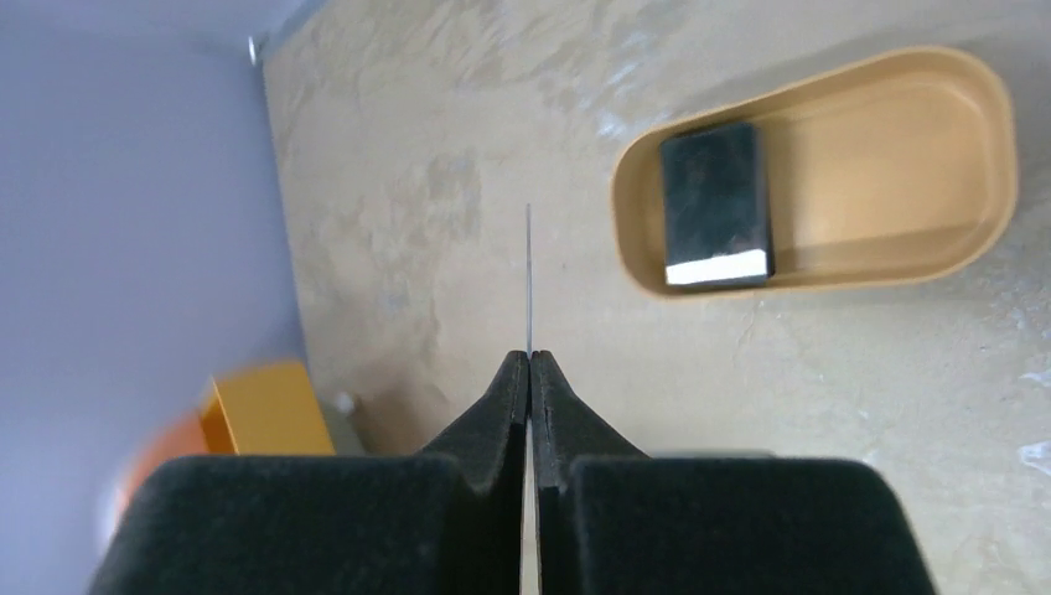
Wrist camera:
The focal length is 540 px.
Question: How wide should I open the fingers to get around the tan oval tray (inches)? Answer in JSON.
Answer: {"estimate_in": 4.2}

